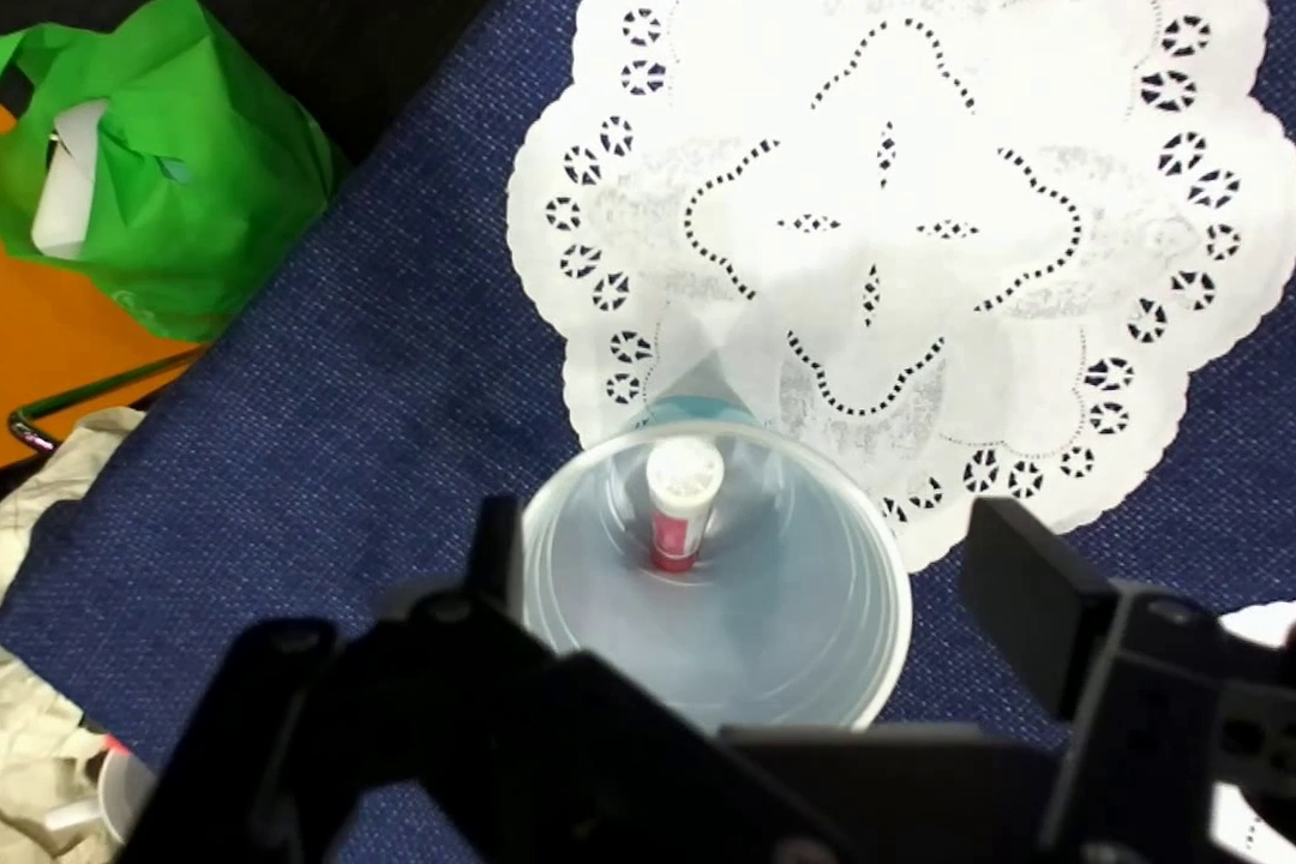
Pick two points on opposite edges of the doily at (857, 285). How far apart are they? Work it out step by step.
True size ≈ 24.7 cm
Opposite edges: (523, 285), (1283, 285)
Size in pixels = 1283 − 523 = 760 px
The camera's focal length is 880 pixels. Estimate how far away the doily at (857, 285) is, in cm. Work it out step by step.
Distance = focal length × true size / size in pixels = 880 × 24.7 / 760 = 28.6 cm
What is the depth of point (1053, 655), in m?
0.131
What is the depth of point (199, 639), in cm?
35.7
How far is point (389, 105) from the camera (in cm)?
99.9
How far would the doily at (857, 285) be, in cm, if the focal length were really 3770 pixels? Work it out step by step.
Distance = focal length × true size / size in pixels = 3770 × 24.7 / 760 = 122.5 cm
